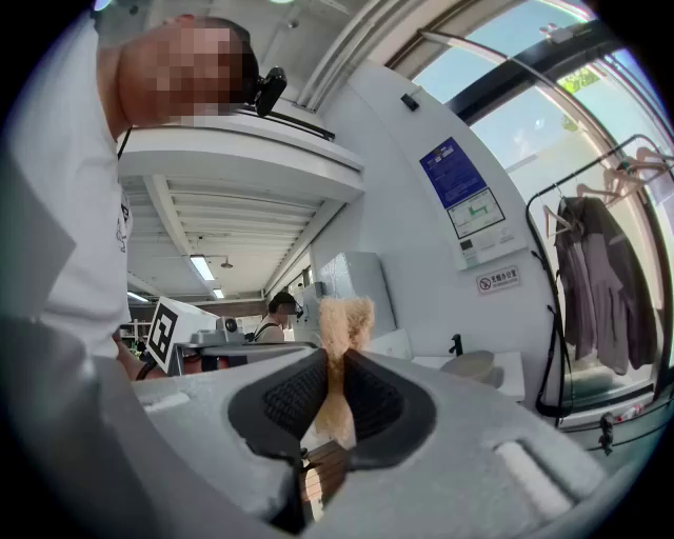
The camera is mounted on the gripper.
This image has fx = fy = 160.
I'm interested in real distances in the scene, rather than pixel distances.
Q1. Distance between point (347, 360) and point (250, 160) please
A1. 1.39 meters

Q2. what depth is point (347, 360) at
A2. 0.10 meters

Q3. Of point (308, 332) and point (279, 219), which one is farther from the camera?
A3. point (279, 219)

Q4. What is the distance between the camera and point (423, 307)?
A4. 1.05 meters

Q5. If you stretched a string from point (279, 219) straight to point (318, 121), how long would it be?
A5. 1.87 meters

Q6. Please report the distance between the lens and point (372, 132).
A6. 1.39 meters

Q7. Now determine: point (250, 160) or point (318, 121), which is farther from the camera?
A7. point (318, 121)

